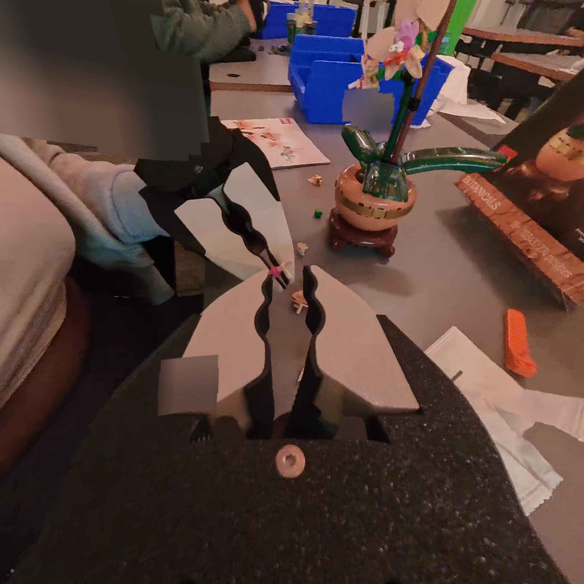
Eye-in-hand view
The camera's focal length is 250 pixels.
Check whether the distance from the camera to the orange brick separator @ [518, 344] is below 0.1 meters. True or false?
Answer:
False.
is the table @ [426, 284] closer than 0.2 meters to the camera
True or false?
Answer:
False.
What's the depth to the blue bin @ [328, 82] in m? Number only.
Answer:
0.457
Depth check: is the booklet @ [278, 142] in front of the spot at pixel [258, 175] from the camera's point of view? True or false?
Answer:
False.
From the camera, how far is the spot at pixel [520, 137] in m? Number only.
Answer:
0.277
